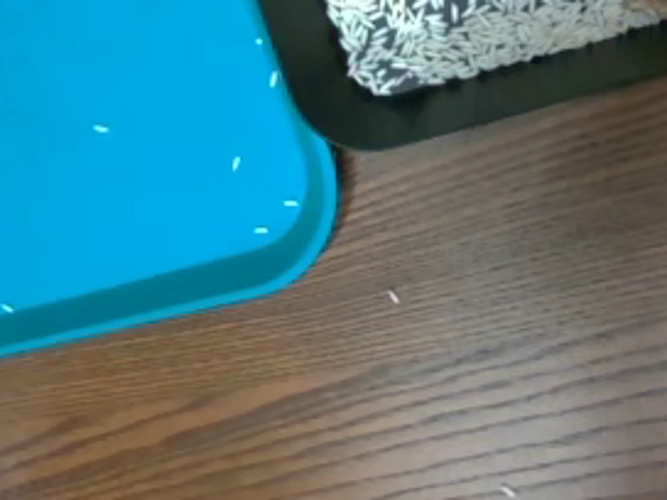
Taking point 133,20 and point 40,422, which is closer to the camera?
point 133,20

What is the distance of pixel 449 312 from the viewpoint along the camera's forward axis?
312 mm

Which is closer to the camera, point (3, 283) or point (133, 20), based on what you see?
point (133, 20)

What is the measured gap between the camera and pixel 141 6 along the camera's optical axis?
0.958 feet

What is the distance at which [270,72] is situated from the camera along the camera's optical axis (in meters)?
0.289

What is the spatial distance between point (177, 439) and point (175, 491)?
30mm

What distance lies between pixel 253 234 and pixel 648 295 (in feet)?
0.482

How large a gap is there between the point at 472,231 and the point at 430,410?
0.262 feet

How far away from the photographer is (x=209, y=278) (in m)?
0.323

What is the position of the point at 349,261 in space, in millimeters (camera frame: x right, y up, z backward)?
(6, -4, -315)

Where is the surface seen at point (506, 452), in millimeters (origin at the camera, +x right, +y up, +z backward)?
(68, -80, -330)

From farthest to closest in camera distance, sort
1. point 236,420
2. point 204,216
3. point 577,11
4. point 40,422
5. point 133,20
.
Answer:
point 40,422 → point 236,420 → point 204,216 → point 133,20 → point 577,11

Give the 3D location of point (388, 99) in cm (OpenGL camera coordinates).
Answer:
(1.9, 5.4, -28.2)

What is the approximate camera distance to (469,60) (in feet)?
0.890

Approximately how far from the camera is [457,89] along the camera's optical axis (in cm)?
27.2

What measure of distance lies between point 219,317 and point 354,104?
0.377 ft

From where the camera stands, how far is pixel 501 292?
0.304m

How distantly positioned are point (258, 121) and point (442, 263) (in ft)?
0.288

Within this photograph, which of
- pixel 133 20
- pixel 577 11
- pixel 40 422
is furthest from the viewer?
pixel 40 422

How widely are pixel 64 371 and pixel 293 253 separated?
143mm

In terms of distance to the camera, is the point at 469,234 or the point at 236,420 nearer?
the point at 469,234

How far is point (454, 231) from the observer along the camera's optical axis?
0.982ft

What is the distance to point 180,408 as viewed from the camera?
36.4 centimetres
